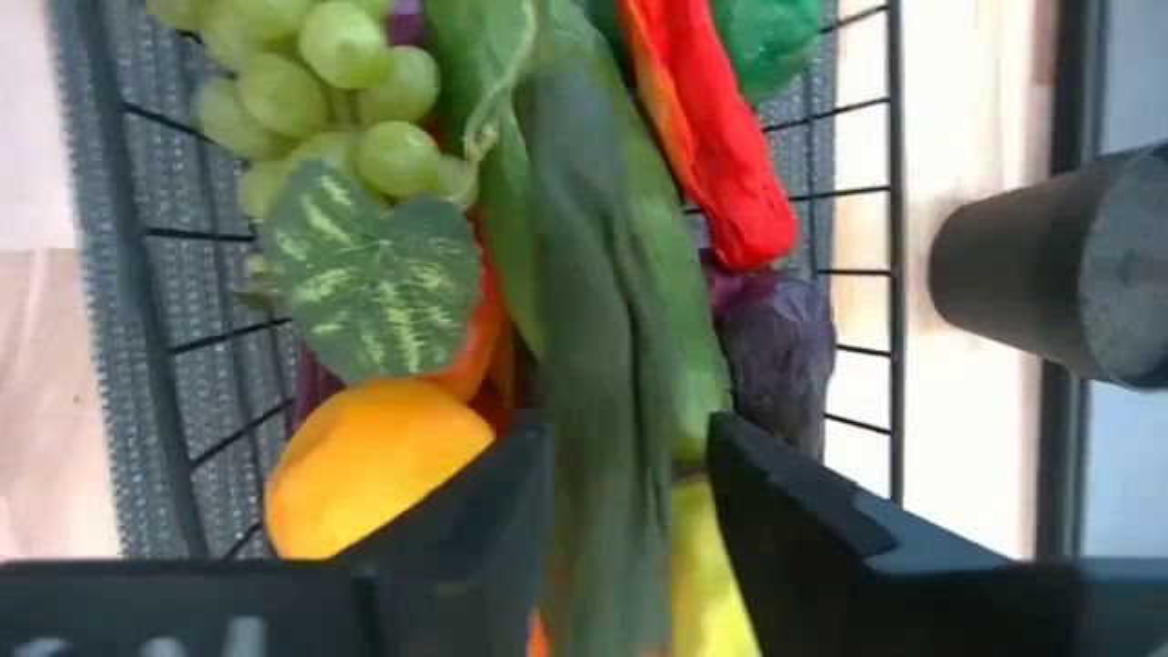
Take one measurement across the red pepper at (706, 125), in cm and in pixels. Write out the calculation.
Actual size ≈ 2.8 cm
Edge pixels: (665, 143), (749, 108)
Size in pixels = sqrt((749 - 665)^2 + (143 - 108)^2) = 91 px
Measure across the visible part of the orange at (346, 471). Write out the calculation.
Actual size ≈ 6.2 cm
Edge pixels: (269, 531), (447, 393)
Size in pixels = sqrt((447 - 269)^2 + (531 - 393)^2) = 225 px
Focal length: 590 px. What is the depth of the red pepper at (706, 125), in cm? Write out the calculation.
Depth = focal length * actual size / size in pixels = 590 * 2.8 / 91 = 18.2 cm
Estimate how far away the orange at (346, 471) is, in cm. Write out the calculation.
Depth = focal length * actual size / size in pixels = 590 * 6.2 / 225 = 16.3 cm
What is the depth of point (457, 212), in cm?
13.0
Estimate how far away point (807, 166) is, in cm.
32.7
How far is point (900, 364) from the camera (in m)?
0.206
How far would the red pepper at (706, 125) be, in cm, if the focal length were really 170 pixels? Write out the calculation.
Depth = focal length * actual size / size in pixels = 170 * 2.8 / 91 = 5.2 cm
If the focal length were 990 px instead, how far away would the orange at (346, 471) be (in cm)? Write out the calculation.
Depth = focal length * actual size / size in pixels = 990 * 6.2 / 225 = 27.3 cm
